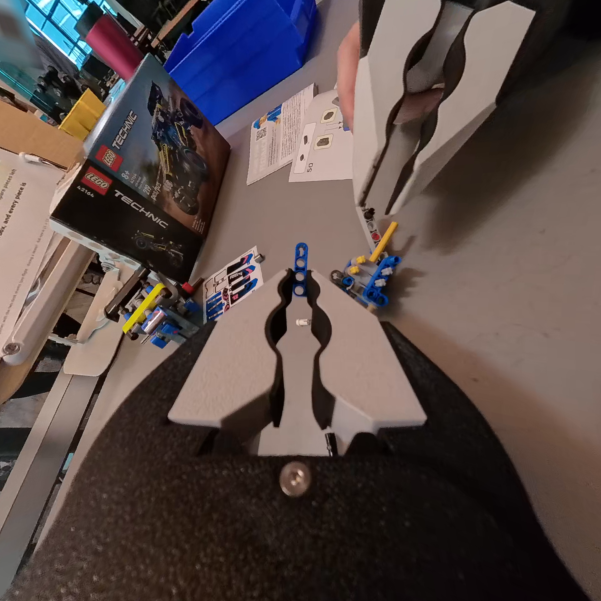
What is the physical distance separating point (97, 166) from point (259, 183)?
170 mm

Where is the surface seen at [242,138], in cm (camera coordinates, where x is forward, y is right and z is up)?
(42.5, -9.6, 26.5)

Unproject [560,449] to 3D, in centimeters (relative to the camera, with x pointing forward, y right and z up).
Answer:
(11.3, 11.2, -6.4)

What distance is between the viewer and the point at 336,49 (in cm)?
37.1

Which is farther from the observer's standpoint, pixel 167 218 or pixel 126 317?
pixel 167 218

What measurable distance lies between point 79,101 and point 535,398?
220.8 cm

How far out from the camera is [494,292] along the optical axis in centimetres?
15.0

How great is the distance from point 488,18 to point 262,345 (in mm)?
172

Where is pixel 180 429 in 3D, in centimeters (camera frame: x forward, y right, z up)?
(6.2, -2.9, -3.1)

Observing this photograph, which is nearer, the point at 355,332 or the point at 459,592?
the point at 459,592

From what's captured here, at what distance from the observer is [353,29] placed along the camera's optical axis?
15.4 centimetres

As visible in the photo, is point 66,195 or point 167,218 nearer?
point 66,195

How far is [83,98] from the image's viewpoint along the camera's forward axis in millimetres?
1448

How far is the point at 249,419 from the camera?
67mm

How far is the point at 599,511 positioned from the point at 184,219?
391 mm

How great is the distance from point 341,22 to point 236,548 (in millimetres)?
590

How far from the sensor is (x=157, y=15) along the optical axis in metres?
2.57

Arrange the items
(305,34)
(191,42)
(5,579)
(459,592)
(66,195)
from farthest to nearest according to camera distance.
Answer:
1. (191,42)
2. (305,34)
3. (5,579)
4. (66,195)
5. (459,592)

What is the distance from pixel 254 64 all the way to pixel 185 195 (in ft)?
0.85

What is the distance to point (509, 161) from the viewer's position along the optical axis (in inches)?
6.90

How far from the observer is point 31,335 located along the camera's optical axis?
0.27 m

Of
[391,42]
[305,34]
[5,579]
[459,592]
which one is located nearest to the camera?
[459,592]

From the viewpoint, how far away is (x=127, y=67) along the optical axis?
18.52 inches
